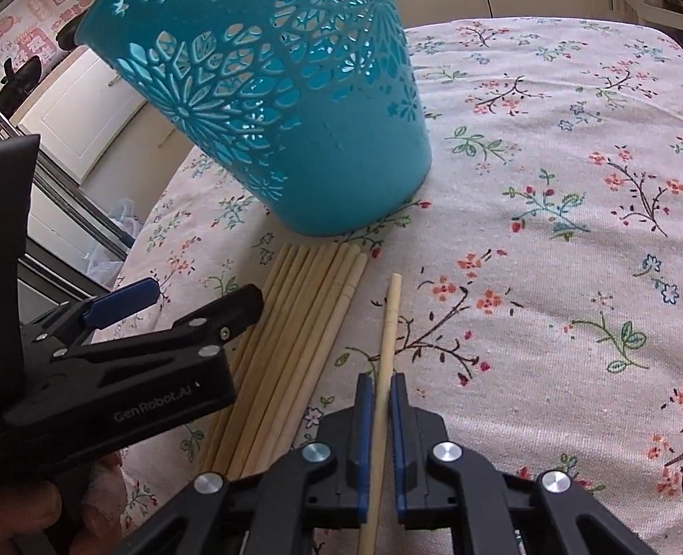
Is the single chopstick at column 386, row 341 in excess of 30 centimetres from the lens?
no

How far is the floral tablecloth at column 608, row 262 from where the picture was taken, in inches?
4.3 inches

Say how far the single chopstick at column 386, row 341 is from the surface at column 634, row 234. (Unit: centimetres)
11.7 centimetres

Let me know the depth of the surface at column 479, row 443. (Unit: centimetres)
9.9 centimetres

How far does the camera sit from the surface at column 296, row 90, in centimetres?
10.7 centimetres

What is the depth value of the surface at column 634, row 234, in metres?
0.106 metres

